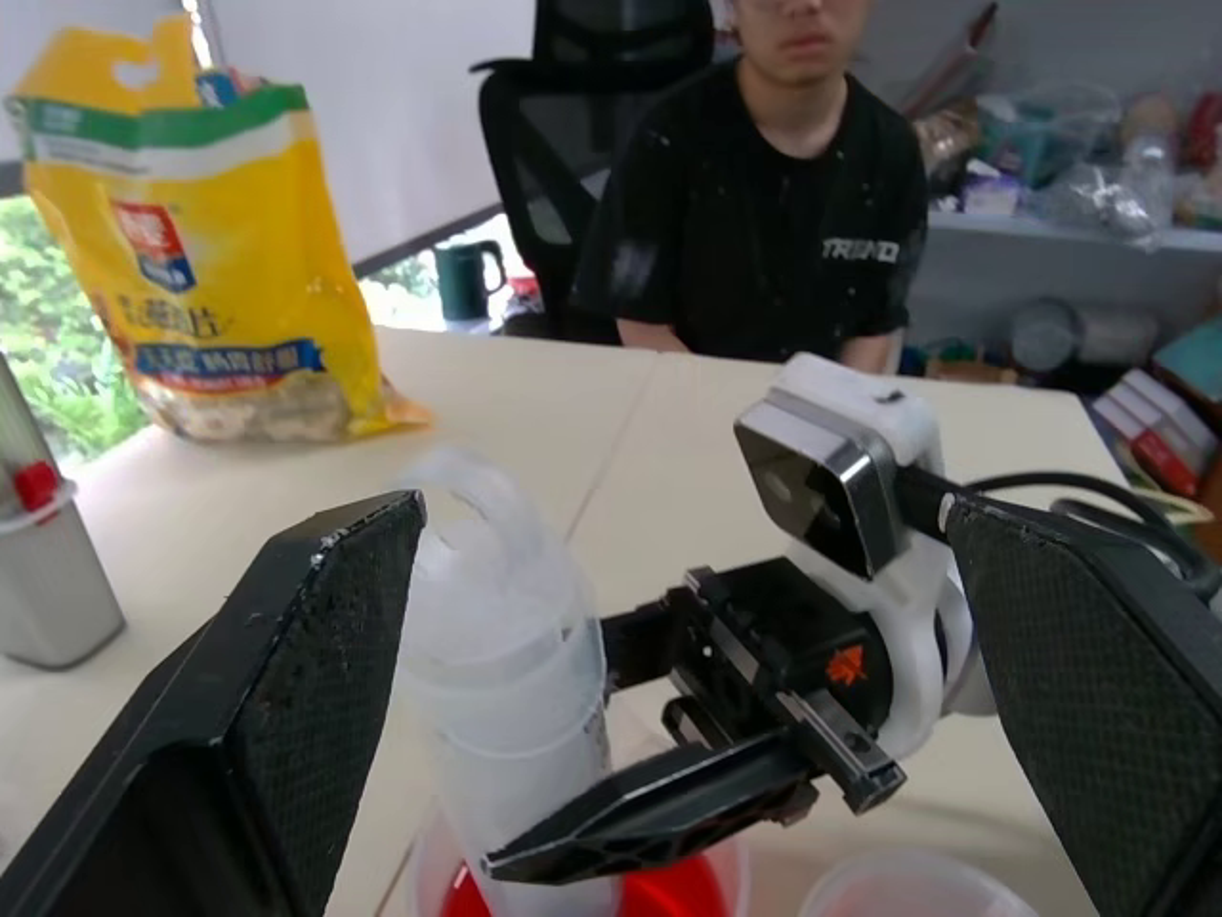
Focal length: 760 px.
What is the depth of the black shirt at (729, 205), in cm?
100.2
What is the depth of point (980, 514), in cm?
9.5
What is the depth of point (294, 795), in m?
0.066
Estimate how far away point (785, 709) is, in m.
0.176
